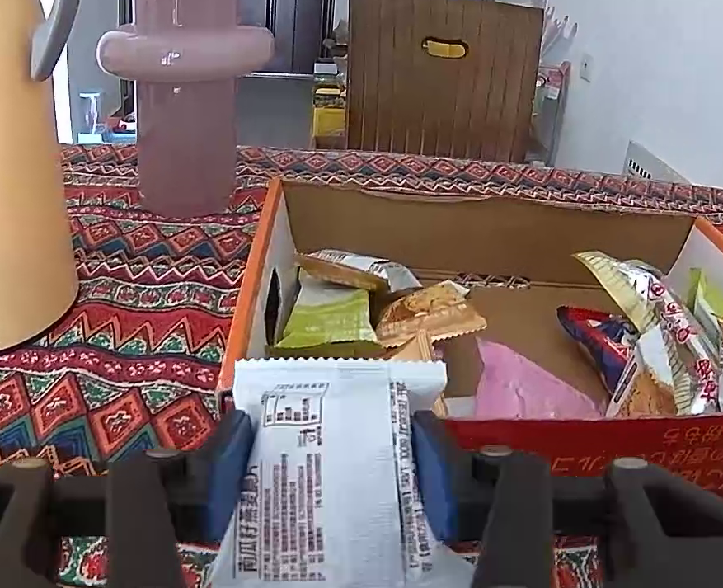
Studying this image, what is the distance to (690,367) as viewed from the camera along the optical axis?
289mm

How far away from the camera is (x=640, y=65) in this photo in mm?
1483

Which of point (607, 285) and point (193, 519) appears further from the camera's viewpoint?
point (607, 285)

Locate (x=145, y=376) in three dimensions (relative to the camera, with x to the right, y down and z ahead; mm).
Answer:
(-118, 46, 322)

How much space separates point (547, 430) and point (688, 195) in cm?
61.2

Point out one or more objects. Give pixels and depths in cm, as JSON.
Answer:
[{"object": "white snack packet", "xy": [330, 466], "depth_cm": 12.3}]

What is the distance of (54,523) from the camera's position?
0.084 meters

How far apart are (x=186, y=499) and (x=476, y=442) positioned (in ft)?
0.492

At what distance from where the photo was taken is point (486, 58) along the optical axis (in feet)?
3.760

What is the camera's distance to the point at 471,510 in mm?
99

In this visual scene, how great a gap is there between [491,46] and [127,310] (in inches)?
39.34

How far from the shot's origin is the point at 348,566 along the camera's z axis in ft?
0.350

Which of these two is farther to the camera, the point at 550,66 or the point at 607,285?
the point at 550,66

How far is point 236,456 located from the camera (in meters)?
0.117

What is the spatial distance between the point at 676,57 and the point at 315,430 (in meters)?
1.549

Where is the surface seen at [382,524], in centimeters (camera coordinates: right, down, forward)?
(0.4, 4.4, 11.3)

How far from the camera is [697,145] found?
1.248 meters

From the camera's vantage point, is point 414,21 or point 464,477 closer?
point 464,477
